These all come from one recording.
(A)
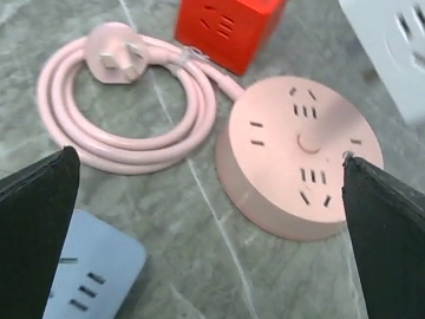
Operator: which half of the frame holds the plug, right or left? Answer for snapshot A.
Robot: left
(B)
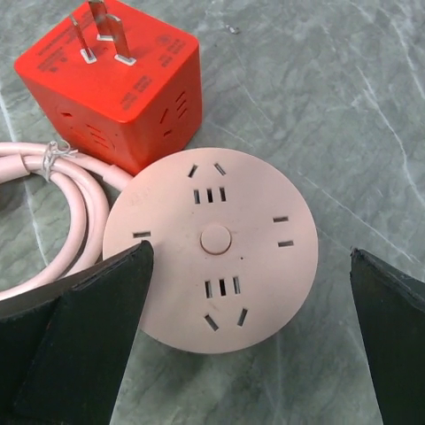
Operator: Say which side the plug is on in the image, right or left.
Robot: left
